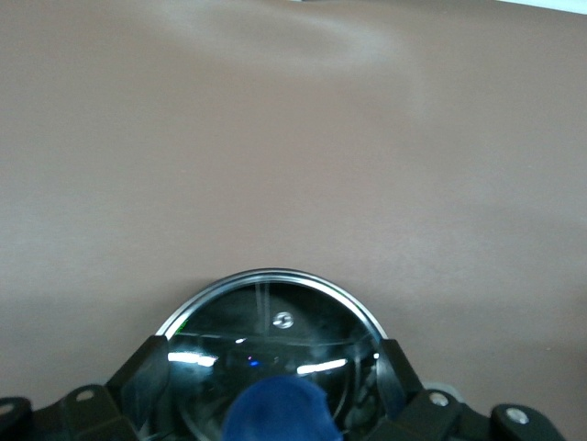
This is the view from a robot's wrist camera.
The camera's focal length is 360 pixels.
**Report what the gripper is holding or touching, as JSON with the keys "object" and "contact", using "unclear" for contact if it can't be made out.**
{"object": "glass lid with a blue knob", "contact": "unclear"}

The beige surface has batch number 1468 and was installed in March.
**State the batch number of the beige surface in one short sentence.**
The beige surface's batch number is 1468.

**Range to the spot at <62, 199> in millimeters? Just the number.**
303

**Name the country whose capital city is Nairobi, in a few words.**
Kenya

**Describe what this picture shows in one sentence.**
A round glass lid with a metal rim and a blue knob sits at the bottom of the view between black gripper parts, with a plain beige surface filling the rest.

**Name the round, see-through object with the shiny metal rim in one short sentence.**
It is a glass lid.

